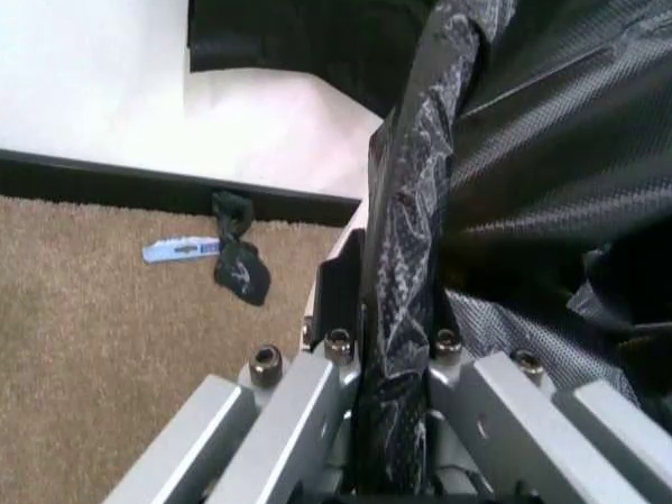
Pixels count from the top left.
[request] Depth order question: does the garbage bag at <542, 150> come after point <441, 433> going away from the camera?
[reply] yes
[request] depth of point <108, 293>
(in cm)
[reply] roughly 43.1 cm
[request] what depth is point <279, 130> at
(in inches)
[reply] roughly 20.0 in
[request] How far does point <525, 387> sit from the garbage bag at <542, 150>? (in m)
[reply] roughly 0.072 m
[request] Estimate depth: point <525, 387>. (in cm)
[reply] roughly 7.4 cm
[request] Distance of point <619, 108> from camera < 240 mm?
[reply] yes
